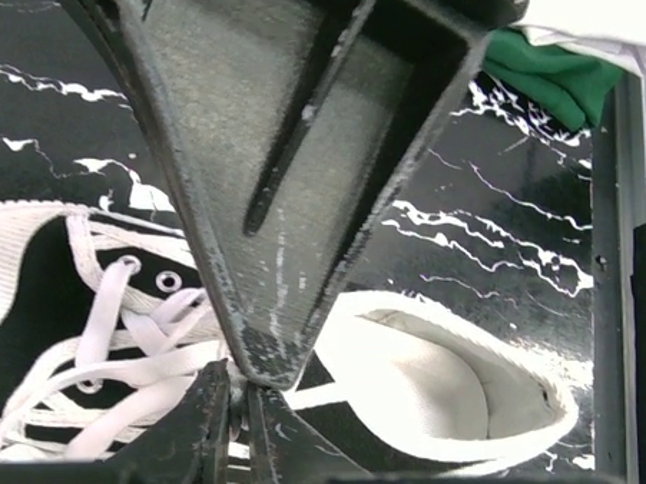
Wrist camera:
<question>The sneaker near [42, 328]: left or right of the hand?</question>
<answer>Left</answer>
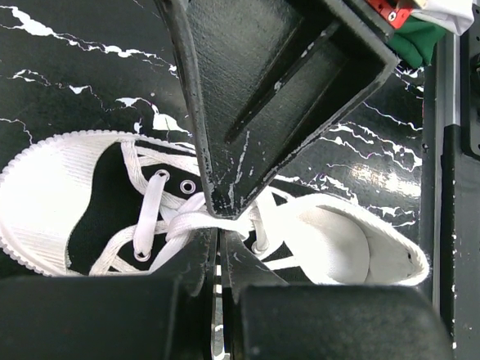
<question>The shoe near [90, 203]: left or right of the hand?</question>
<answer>Left</answer>
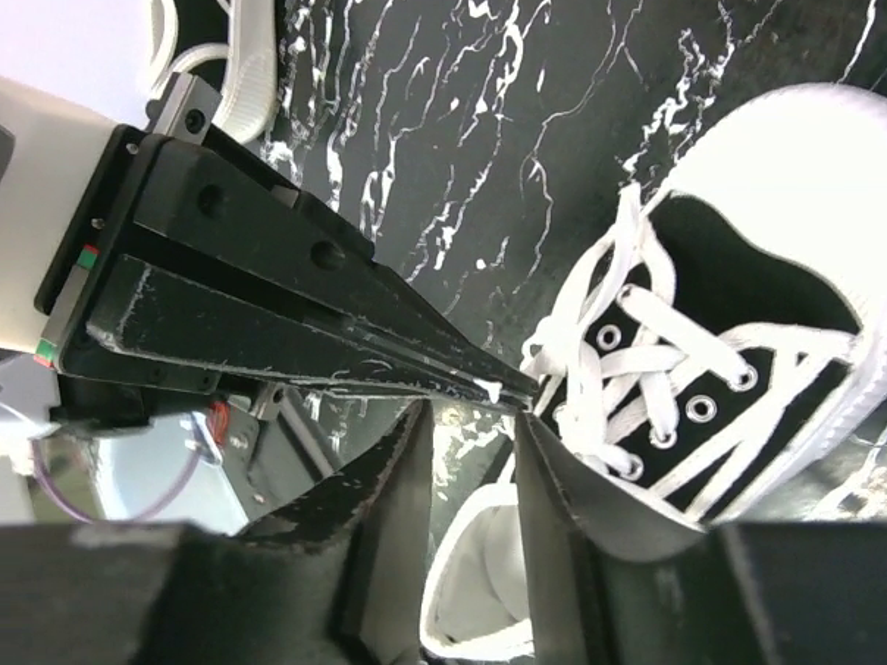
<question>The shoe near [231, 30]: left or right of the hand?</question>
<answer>Left</answer>
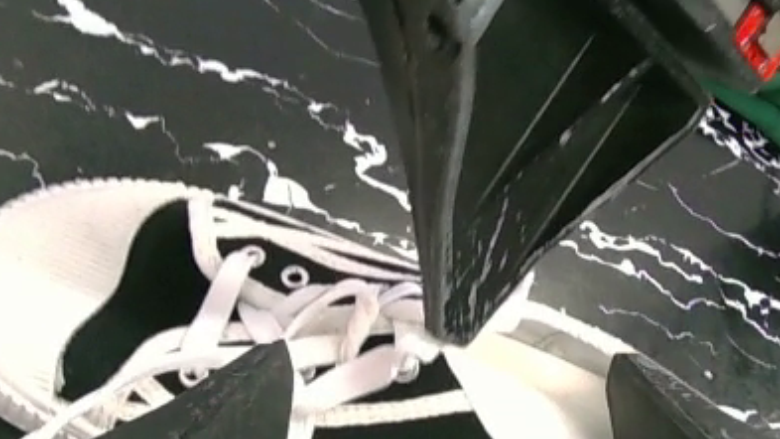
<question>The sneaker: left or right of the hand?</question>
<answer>Left</answer>
